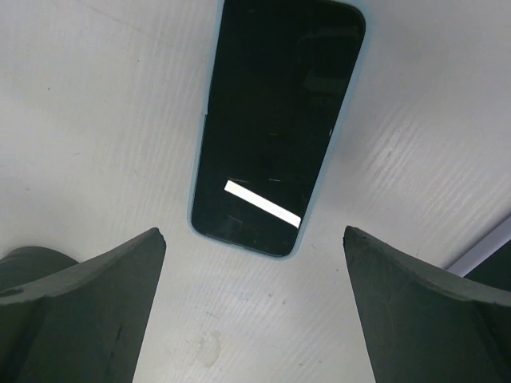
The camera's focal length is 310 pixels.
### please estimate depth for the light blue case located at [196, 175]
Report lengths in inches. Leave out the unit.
7.7

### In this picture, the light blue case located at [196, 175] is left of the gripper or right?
left

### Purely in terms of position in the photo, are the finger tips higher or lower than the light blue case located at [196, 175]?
lower

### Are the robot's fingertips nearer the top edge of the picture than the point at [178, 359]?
yes

